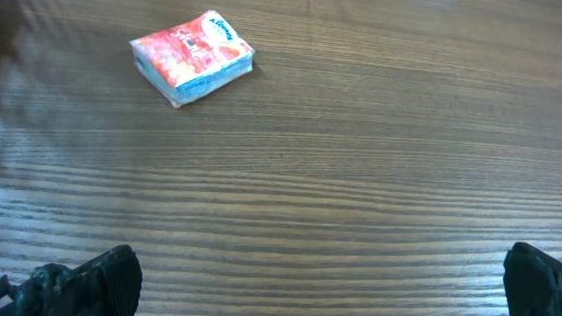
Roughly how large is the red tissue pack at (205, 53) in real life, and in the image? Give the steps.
True size ≈ 7.6 cm
Edge pixels: (145, 77), (242, 39)
Apparent size = sqrt((242 - 145)^2 + (77 - 39)^2) = 104 px
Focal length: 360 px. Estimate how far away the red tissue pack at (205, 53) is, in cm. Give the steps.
Depth = focal length * true size / apparent size = 360 * 7.6 / 104 = 26.3 cm
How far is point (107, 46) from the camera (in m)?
0.27
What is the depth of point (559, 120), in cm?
36.5
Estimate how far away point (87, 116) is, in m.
0.24
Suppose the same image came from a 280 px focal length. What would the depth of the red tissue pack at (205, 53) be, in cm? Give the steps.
Depth = focal length * true size / apparent size = 280 * 7.6 / 104 = 20.5 cm
